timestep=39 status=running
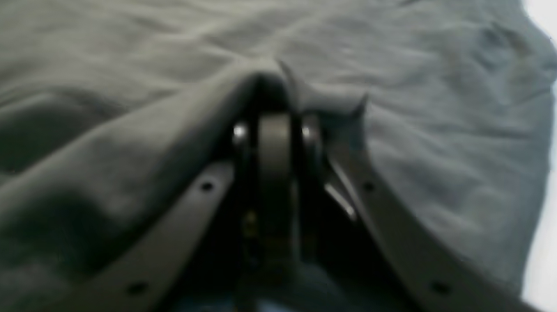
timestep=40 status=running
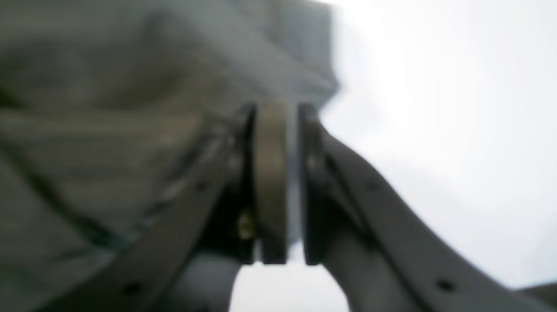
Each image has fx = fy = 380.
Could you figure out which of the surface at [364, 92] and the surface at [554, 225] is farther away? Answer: The surface at [554, 225]
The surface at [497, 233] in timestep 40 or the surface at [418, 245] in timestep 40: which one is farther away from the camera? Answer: The surface at [497, 233] in timestep 40
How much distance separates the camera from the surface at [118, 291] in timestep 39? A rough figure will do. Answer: Approx. 0.06 m
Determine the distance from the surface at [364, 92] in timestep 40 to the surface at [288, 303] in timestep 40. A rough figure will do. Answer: Approx. 0.14 m
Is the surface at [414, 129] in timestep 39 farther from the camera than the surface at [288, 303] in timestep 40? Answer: No
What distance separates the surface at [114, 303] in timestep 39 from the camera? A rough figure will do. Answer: Approx. 0.05 m
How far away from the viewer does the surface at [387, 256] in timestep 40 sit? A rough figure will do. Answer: Approx. 0.06 m
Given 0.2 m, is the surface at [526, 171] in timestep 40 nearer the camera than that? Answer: No
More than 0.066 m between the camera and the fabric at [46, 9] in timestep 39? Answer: Yes
